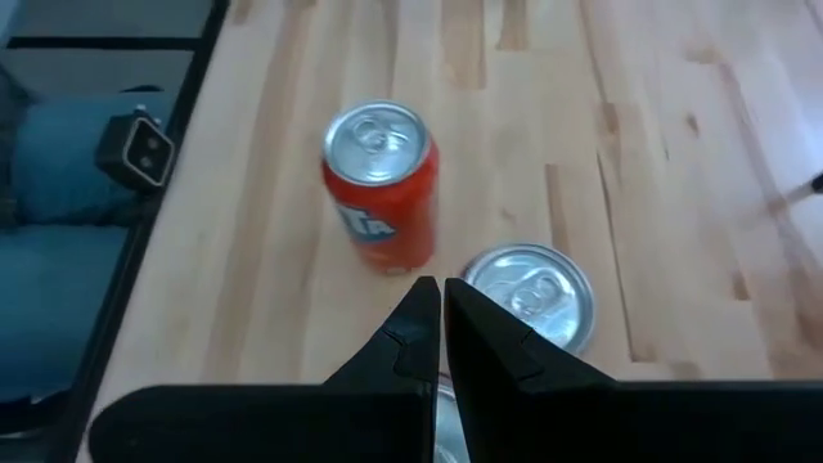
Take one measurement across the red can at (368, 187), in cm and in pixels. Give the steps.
True span ~ 5.6 cm
Opposite edges: (327, 187), (435, 187)
Span in the image = 435 - 327 = 108 px
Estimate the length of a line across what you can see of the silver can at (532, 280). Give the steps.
True span ~ 5.2 cm
Opposite edges: (490, 250), (593, 325)
Span in the image = sqrt((593 - 490)**2 + (325 - 250)**2) = 127 px
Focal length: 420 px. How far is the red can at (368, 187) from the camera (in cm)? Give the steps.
Depth = focal length * true span / span in the image = 420 * 5.6 / 108 = 21.8 cm
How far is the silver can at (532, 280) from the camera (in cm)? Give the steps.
Depth = focal length * true span / span in the image = 420 * 5.2 / 127 = 17.2 cm
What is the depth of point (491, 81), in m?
0.39
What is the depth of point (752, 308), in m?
0.28
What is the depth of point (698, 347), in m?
0.28
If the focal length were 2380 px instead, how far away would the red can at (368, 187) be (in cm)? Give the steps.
Depth = focal length * true span / span in the image = 2380 * 5.6 / 108 = 123.4 cm
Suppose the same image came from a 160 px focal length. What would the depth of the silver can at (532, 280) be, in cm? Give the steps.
Depth = focal length * true span / span in the image = 160 * 5.2 / 127 = 6.6 cm
